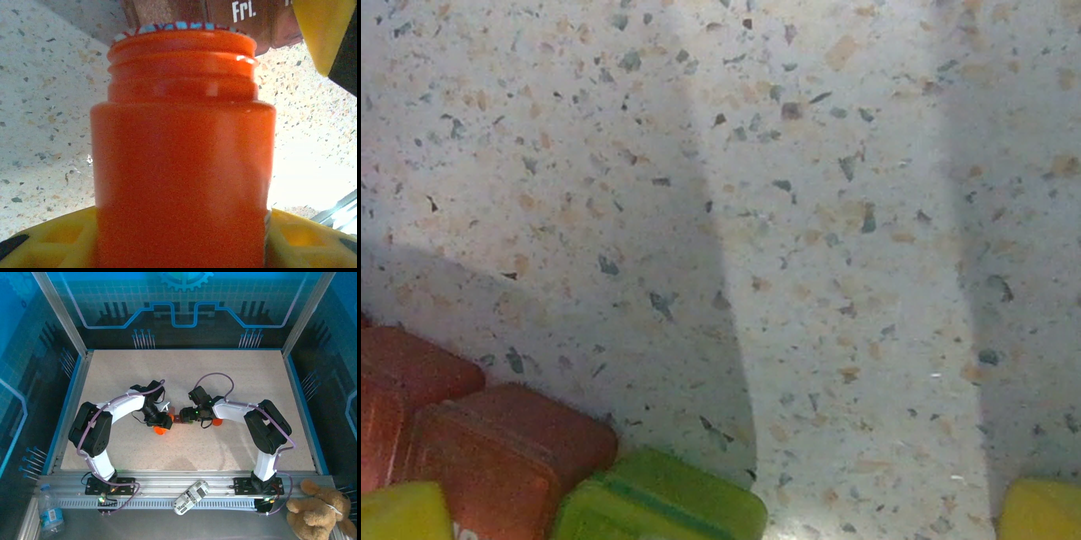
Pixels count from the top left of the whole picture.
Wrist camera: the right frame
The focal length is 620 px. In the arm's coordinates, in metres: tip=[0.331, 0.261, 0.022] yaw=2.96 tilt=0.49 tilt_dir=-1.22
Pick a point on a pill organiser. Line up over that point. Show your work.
Pill organiser: at (507, 459)
Where the gripper would land: (723, 512)
Error right in the image ≈ -0.030 m
Error up in the image ≈ 0.010 m
Image right, in the arm's axes = (cos(yaw), sin(yaw)) = (cos(2.96), sin(2.96)) = (-0.984, 0.181)
Image up, in the arm's axes = (-sin(yaw), cos(yaw)) = (-0.181, -0.984)
Move = error right × image right + error up × image up = -0.030 × (-0.984, 0.181) + 0.010 × (-0.181, -0.984) = (0.028, -0.015) m
Target = tip + move = (0.331, 0.261) + (0.028, -0.015) = (0.359, 0.246) m
Length of the move = √(0.028² + (-0.015)²) = 0.032 m
Already lined up (within 0.02 m)? 0.032 ≥ 0.02, so no
